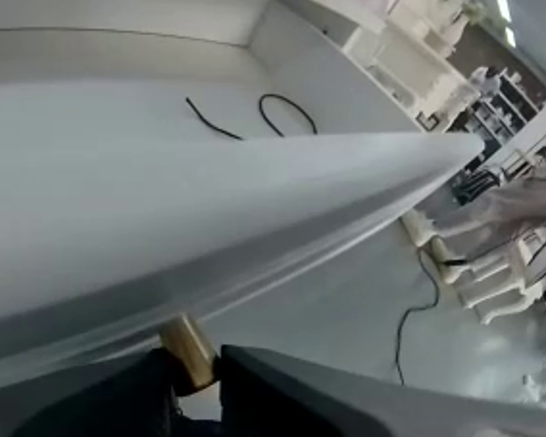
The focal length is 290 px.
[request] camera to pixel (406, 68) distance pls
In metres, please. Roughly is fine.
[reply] About 1.18 metres.
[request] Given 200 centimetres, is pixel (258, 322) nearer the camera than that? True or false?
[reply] True.
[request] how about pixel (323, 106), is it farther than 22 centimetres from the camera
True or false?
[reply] True.
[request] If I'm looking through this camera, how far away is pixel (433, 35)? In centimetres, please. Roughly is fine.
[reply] About 139 centimetres.
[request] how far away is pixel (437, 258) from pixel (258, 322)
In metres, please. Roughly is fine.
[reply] About 1.31 metres.
